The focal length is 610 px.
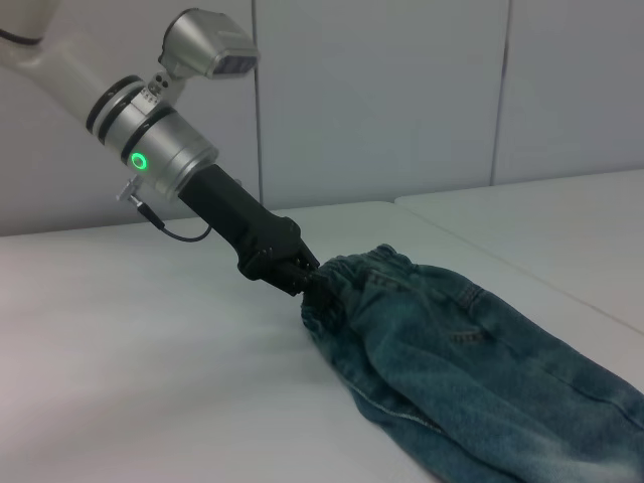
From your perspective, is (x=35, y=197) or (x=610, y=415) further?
(x=35, y=197)

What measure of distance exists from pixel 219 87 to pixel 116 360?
0.412m

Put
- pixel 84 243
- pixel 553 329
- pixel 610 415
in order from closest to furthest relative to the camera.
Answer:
pixel 610 415 < pixel 553 329 < pixel 84 243

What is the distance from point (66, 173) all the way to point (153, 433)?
1.560 feet

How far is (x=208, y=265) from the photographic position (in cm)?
67.1

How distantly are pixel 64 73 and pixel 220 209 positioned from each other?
142 millimetres

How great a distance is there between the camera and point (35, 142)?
29.05 inches

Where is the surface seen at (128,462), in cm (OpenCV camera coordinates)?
(-11.9, 13.1, 36.7)

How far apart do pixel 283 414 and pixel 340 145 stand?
51.8 cm

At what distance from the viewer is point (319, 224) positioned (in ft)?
2.658

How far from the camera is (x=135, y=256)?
2.286 feet

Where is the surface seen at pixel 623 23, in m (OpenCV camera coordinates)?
(0.439, -0.327, 0.914)

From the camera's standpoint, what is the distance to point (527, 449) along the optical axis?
36.8 cm

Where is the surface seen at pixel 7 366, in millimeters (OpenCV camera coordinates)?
(-246, 95, 471)

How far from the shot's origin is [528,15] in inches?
34.11

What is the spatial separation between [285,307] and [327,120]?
35.5 centimetres

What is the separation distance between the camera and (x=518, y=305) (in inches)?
22.62

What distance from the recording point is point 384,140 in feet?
2.889

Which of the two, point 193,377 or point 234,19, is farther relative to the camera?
point 234,19

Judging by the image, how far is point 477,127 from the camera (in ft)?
3.016

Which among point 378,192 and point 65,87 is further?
point 378,192

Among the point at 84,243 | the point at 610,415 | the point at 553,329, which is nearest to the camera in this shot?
the point at 610,415

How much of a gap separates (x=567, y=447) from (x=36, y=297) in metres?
0.482
